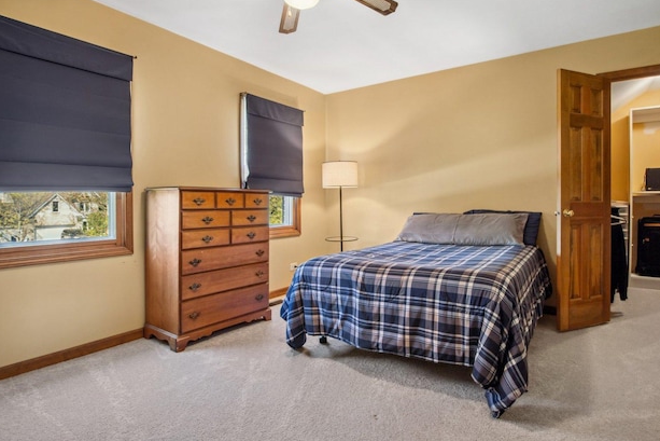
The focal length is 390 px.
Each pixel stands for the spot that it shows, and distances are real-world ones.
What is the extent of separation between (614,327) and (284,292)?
3.00 meters

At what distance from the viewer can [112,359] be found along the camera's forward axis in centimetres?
253

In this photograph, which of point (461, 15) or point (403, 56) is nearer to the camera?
point (461, 15)

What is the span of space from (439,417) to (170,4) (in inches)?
121

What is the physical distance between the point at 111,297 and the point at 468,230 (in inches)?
116

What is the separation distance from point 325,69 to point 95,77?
2.19m

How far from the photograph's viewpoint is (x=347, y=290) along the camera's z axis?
7.92 ft

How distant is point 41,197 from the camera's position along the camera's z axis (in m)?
2.53

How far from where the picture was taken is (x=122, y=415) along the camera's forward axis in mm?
1856

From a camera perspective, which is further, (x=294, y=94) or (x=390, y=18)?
(x=294, y=94)

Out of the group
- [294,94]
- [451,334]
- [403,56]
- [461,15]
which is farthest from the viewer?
[294,94]

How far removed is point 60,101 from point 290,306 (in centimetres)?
196

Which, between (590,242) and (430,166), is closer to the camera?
(590,242)

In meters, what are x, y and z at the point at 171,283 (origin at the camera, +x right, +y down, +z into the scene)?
(-1.12, 0.44, 2.73)

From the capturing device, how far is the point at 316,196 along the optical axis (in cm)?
477

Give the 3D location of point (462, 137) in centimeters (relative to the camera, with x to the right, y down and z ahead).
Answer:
(138, -86, 401)

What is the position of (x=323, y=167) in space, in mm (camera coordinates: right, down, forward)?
(-72, -594, 4344)

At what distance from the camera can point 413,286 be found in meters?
2.18

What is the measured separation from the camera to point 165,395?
2057 millimetres

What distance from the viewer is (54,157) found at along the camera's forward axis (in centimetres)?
241

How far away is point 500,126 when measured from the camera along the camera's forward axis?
380 centimetres

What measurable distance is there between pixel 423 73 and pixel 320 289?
2.86 meters

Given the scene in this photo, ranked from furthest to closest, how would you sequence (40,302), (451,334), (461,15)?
(461,15) > (40,302) > (451,334)
